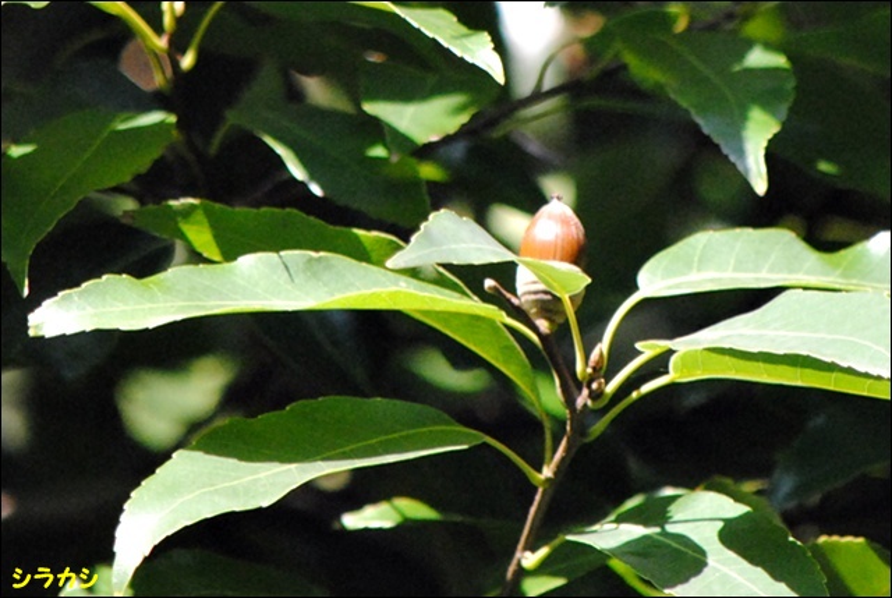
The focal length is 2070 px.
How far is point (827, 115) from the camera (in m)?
0.41
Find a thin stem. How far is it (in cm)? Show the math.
Pixel: (627, 403)
Edge pixels: (586, 437), (671, 374)
Size in pixels = √((671 − 586)² + (437 − 374)²) = 106 px
Physical size ≈ 1.7 cm
Depth = focal length × physical size ÷ size in pixels = 2070 × 1.7 ÷ 106 = 33.2 cm
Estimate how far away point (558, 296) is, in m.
0.32
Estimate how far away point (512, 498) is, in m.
0.40
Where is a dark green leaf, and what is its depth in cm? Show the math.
Pixel: (275, 464)
Edge pixels: (121, 517), (439, 411)
Size in pixels = √((439 − 121)² + (517 − 411)²) = 335 px
Physical size ≈ 5.2 cm
Depth = focal length × physical size ÷ size in pixels = 2070 × 5.2 ÷ 335 = 32.1 cm
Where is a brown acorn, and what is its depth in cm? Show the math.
Pixel: (554, 246)
Edge pixels: (540, 329), (559, 195)
Size in pixels = √((559 − 540)² + (329 − 195)²) = 135 px
Physical size ≈ 2.1 cm
Depth = focal length × physical size ÷ size in pixels = 2070 × 2.1 ÷ 135 = 32.2 cm
